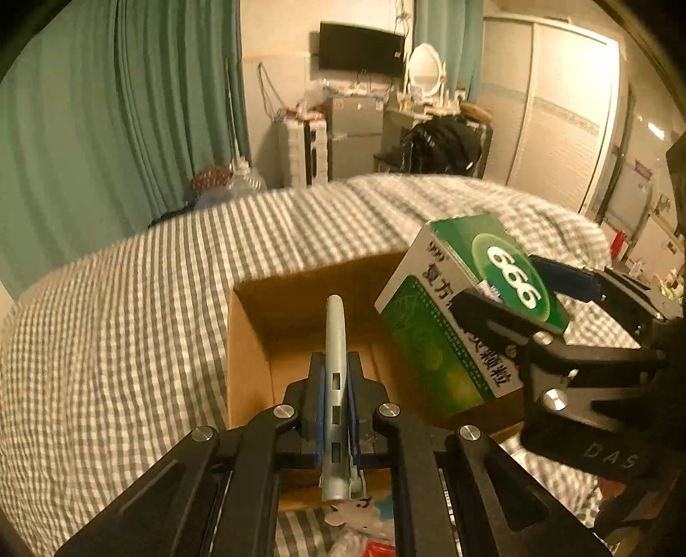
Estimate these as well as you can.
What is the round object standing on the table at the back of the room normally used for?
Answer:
It is a mirror, used for looking at your own reflection.
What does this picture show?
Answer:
Black grippers work over an open cardboard box on a checked bedspread, with one of them holding a green and white carton.
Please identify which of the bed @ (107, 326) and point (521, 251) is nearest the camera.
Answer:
point (521, 251)
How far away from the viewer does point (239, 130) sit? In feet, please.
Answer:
5.4
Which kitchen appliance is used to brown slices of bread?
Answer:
A toaster
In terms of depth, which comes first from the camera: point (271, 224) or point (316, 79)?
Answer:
point (271, 224)
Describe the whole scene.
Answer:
In a bedroom, an open brown cardboard box sits on a bed with a checked cover, while black grippers hold a green and white carton and a slim pale object above it. Behind the bed are teal curtains, a wall-mounted screen, a small grey fridge, a round mirror and a white sliding-door wardrobe.
